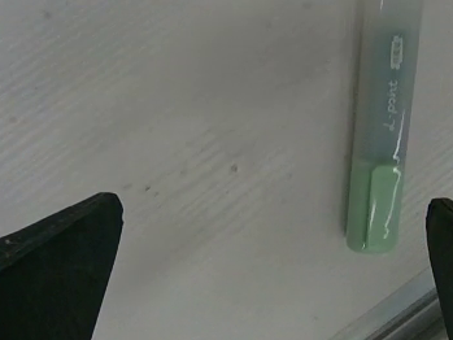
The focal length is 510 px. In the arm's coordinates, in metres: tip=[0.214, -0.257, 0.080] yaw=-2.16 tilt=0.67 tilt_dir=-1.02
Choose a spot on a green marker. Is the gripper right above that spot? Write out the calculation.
Green marker: pixel (391, 20)
Spot straight below the gripper: (230, 150)
Error right in the image ≈ 0.065 m
Error up in the image ≈ 0.049 m
Image right, in the arm's axes = (cos(yaw), sin(yaw)) = (cos(-2.16), sin(-2.16)) = (-0.556, -0.831)
Image up, in the arm's axes = (-sin(yaw), cos(yaw)) = (0.831, -0.556)
Move = error right × image right + error up × image up = 0.065 × (-0.556, -0.831) + 0.049 × (0.831, -0.556) = (0.005, -0.081) m
Target = tip + move = (0.214, -0.257) + (0.005, -0.081) = (0.219, -0.338) m
Length of the move = √(0.005² + (-0.081)²) = 0.081 m
Lined up (within 0.02 m)? 0.081 ≥ 0.02, so no
